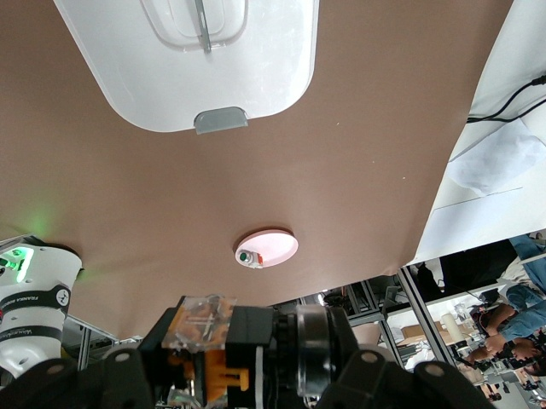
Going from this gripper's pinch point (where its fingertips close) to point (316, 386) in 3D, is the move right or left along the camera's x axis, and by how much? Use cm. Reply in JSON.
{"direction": "right", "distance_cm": 2.6}

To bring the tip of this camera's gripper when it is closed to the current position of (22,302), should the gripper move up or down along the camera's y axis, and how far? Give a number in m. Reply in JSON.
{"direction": "down", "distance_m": 0.132}

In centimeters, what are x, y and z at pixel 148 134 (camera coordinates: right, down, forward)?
(-22.5, -13.1, 58.5)

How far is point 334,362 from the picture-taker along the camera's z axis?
124mm

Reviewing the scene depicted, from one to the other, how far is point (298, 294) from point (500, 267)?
1462 mm

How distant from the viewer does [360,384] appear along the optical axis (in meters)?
0.094

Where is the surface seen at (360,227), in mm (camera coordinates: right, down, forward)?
(256, 60, 1000)

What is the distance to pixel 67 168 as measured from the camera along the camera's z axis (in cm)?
60.5

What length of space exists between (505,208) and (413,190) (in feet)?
1.535

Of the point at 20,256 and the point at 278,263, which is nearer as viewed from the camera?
the point at 20,256

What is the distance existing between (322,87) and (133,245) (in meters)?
0.597

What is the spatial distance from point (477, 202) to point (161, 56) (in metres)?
1.051

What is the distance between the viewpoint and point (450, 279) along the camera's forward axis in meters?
2.069

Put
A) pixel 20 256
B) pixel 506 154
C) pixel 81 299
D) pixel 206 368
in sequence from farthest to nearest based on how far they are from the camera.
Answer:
pixel 81 299
pixel 506 154
pixel 20 256
pixel 206 368

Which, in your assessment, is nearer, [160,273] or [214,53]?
[214,53]

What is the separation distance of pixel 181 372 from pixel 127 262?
0.855m

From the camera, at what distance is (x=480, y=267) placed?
2.038m

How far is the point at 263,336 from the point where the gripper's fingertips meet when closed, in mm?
46

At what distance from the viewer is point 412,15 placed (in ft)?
1.681

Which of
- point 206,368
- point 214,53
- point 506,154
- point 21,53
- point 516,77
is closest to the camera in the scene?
point 206,368

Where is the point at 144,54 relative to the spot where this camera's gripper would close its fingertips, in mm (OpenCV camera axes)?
(-120, -215, 161)

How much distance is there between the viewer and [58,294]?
72.4 centimetres

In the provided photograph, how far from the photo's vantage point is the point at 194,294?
112.4 cm

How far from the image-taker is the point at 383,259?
3.999 ft

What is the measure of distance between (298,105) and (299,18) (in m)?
0.271

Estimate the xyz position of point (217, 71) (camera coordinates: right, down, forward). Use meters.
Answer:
(-0.062, -0.148, 0.355)

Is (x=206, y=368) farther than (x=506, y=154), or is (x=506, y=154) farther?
(x=506, y=154)
